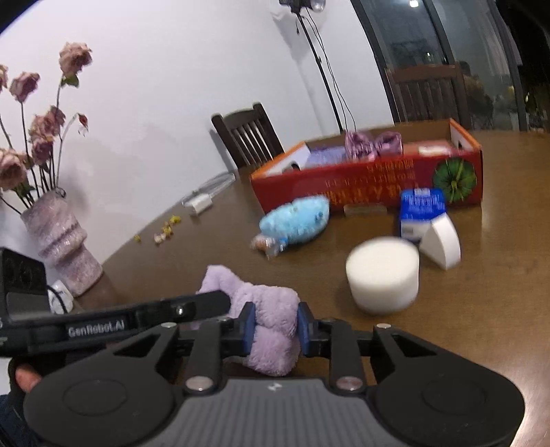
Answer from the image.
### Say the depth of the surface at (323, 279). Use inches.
9.5 inches.

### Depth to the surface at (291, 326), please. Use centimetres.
12.6 centimetres.

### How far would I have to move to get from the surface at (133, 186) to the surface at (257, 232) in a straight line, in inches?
20.9 inches.

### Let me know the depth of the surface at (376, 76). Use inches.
57.9 inches.

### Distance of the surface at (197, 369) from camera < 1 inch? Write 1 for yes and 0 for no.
0

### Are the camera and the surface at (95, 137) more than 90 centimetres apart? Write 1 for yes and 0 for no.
0

